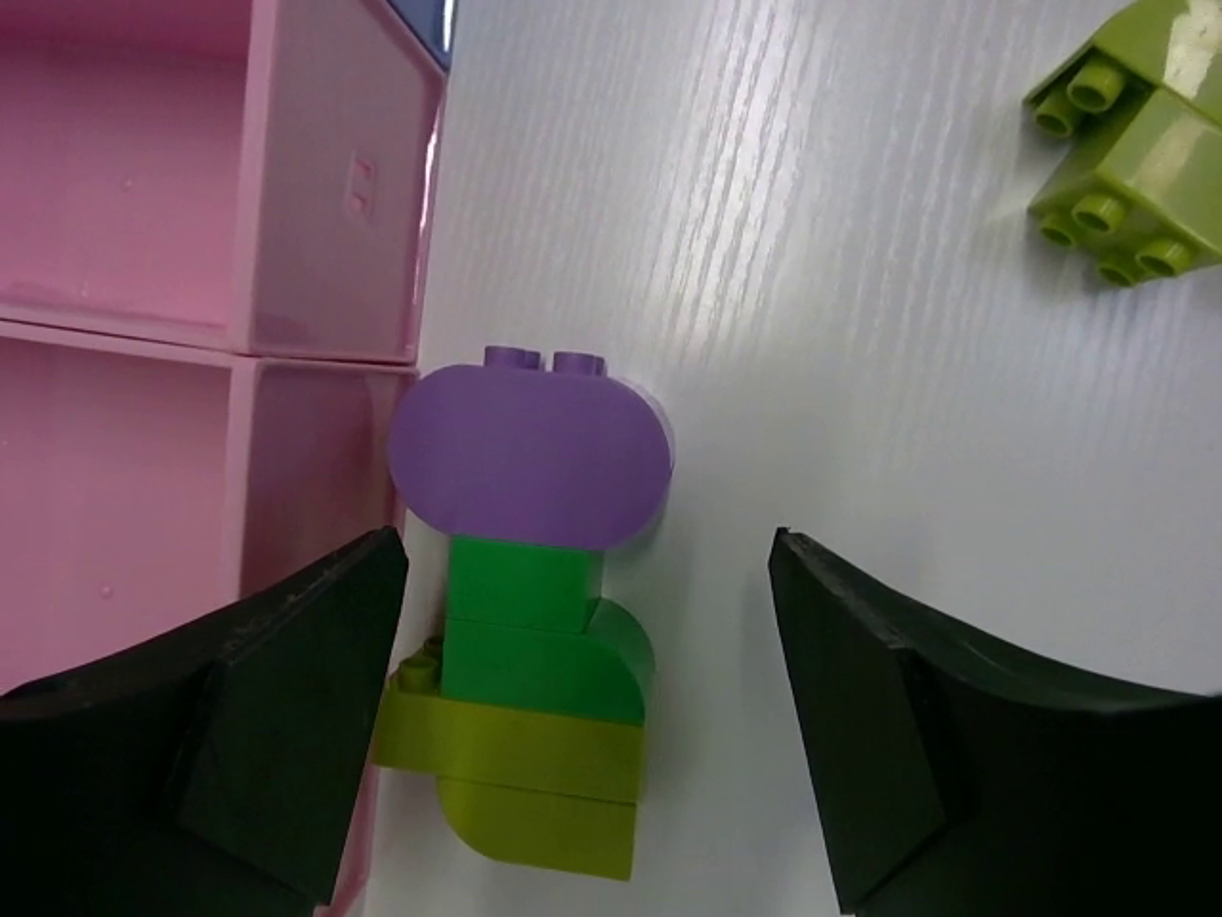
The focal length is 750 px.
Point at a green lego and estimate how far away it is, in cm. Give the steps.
Pixel: (506, 583)
Endpoints: (519, 625), (528, 545)
Size in pixels = sqrt((528 - 519)^2 + (625 - 545)^2) = 81 px
Actual size: about 1.8 cm
Depth = focal length * actual size / size in pixels = 750 * 1.8 / 81 = 16.7 cm
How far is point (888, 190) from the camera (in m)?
0.179
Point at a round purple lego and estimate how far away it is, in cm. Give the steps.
Pixel: (554, 459)
Endpoints: (393, 432), (672, 460)
Size in pixels = sqrt((672 - 393)^2 + (460 - 432)^2) = 280 px
Actual size: about 6.2 cm
Depth = focal length * actual size / size in pixels = 750 * 6.2 / 280 = 16.6 cm
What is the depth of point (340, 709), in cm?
11.9
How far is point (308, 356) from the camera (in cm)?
15.0
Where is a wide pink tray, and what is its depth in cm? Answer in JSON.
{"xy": [218, 161], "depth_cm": 19.6}
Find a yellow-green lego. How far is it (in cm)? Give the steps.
Pixel: (510, 826)
Endpoints: (446, 814), (633, 843)
Size in pixels = sqrt((633 - 446)^2 + (843 - 814)^2) = 189 px
Actual size: about 4.4 cm
Depth = focal length * actual size / size in pixels = 750 * 4.4 / 189 = 17.5 cm
